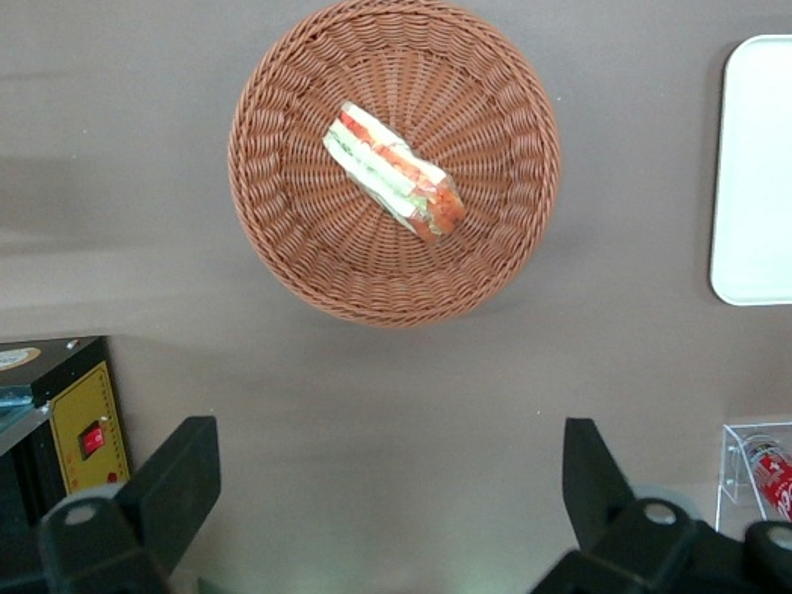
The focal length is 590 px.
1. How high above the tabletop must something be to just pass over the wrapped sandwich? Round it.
0.13 m
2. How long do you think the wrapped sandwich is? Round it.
0.15 m
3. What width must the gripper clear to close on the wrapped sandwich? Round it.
0.05 m
